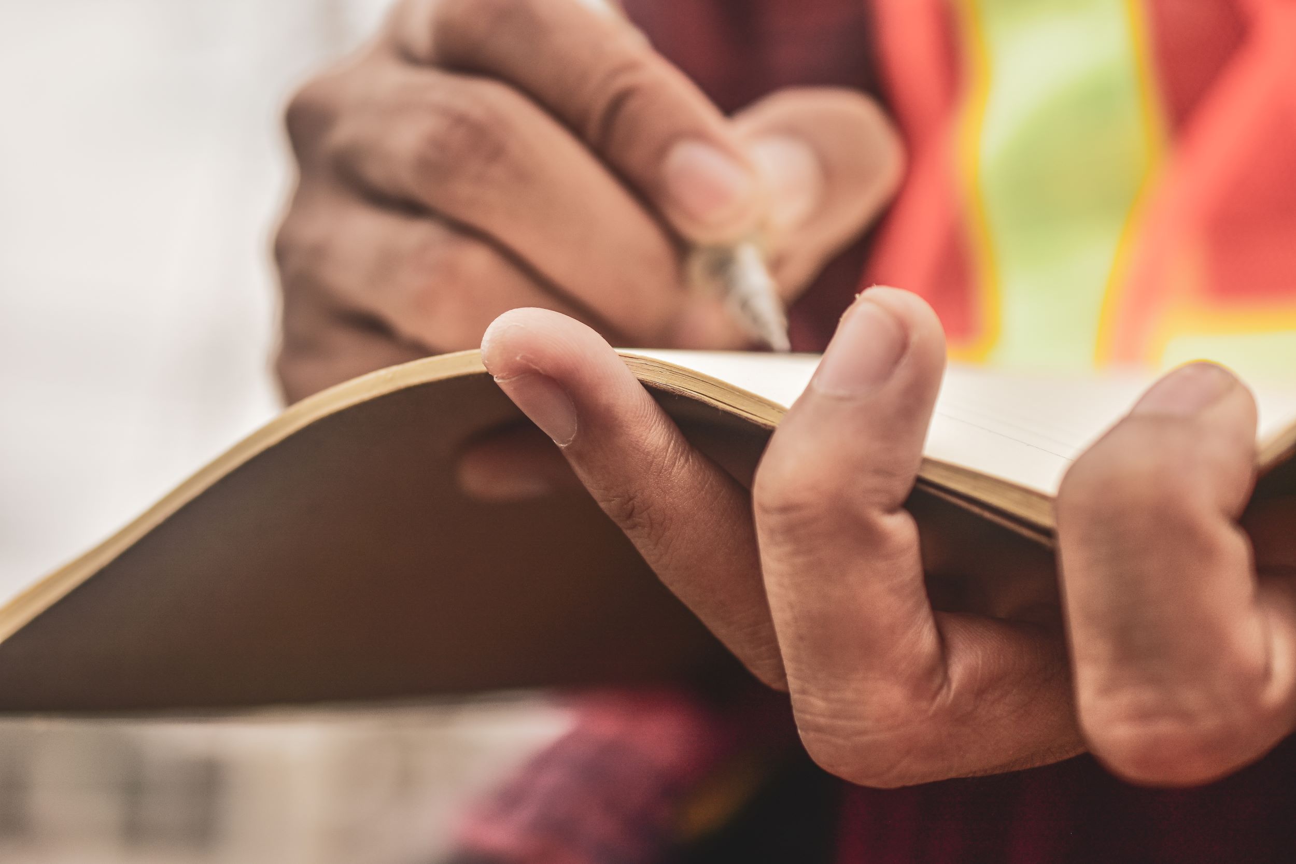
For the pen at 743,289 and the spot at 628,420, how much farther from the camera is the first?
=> Roughly 2.2 inches.
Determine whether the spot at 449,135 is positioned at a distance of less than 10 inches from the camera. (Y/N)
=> Y.
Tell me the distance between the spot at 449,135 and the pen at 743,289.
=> Roughly 1.7 inches.
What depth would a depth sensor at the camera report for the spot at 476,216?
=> Roughly 5.0 inches.
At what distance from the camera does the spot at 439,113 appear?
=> Roughly 5.0 inches.
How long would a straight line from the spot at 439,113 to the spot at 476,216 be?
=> Roughly 0.6 inches.
